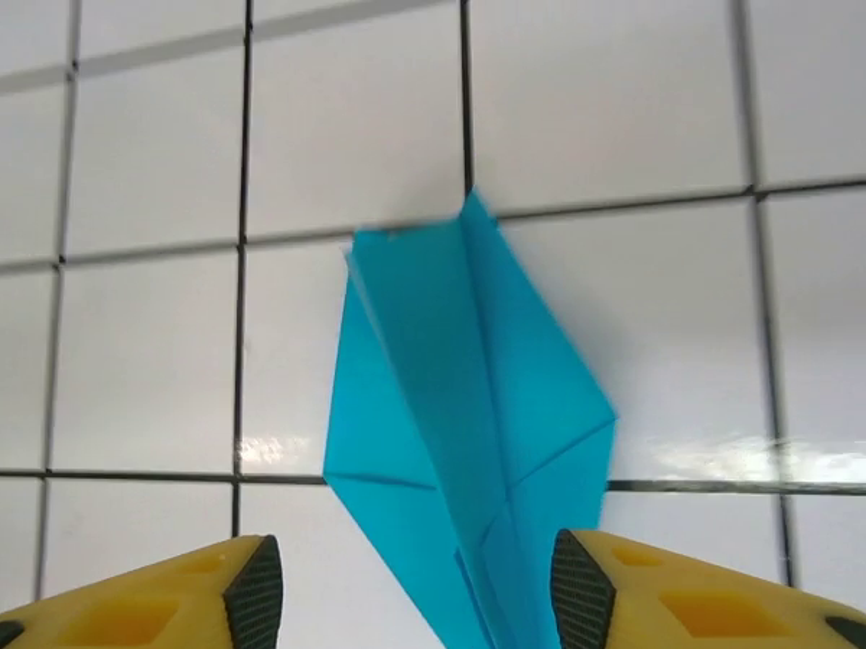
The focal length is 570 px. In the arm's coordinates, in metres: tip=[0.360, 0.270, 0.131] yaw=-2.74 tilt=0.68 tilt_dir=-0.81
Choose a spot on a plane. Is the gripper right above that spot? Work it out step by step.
Plane: pixel (462, 433)
Where the gripper would land: (500, 499)
Gap right in the picture ~ -0.011 m
Gap up in the picture ~ 0.023 m
Picture right, in the arm's axes = (cos(yaw), sin(yaw)) = (cos(-2.74), sin(-2.74)) = (-0.920, -0.391)
Picture up, in the arm's axes = (-sin(yaw), cos(yaw)) = (0.391, -0.920)
Move = gap right * picture right + gap up * picture up = -0.011 * (-0.920, -0.391) + 0.023 * (0.391, -0.920) = (0.019, -0.017) m
Goal = tip + move = (0.360, 0.270) + (0.019, -0.017) = (0.379, 0.253) m
Length of the move = sqrt(0.019**2 + (-0.017)**2) = 0.025 m
Lined up (within 0.02 m)? 0.025 >= 0.02, so no
